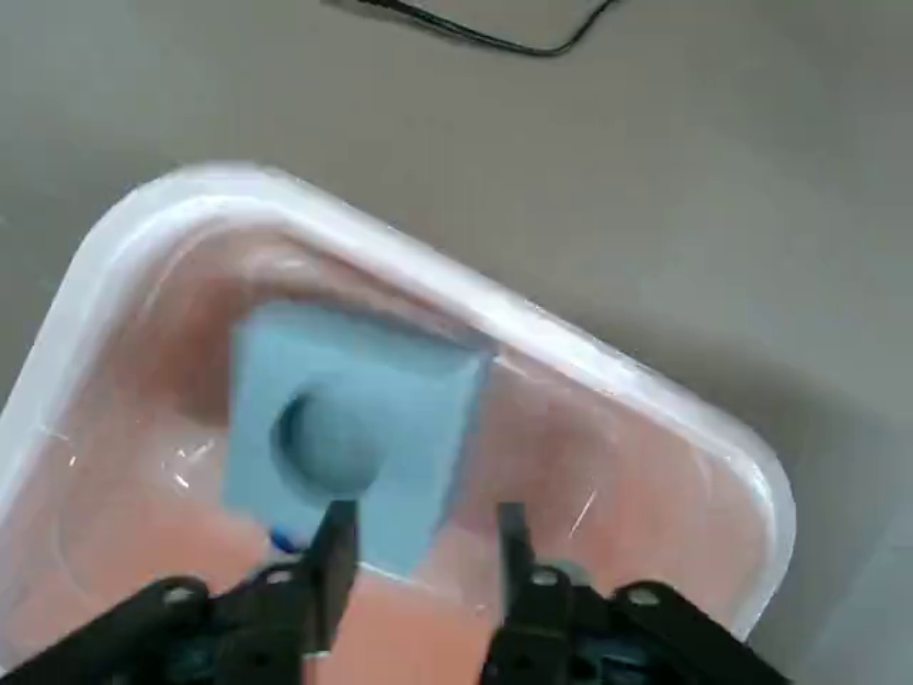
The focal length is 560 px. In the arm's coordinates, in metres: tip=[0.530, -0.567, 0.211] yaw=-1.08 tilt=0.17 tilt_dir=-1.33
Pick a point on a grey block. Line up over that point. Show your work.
Grey block: pixel (350, 428)
Where the gripper would land: (407, 420)
Offset right in the picture ≈ -0.027 m
Offset up in the picture ≈ -0.006 m
Picture right, in the arm's axes = (cos(yaw), sin(yaw)) = (cos(-1.08), sin(-1.08)) = (0.471, -0.882)
Picture up, in the arm's axes = (-sin(yaw), cos(yaw)) = (0.882, 0.471)
Move = offset right × picture right + offset up × picture up = -0.027 × (0.471, -0.882) + (-0.006) × (0.882, 0.471) = (-0.018, 0.021) m
New position = tip + move = (0.530, -0.567) + (-0.018, 0.021) = (0.512, -0.546) m
Length of the move = √((-0.018)² + 0.021²) = 0.028 m
Lined up already (within 0.02 m)? 0.028 ≥ 0.02, so no
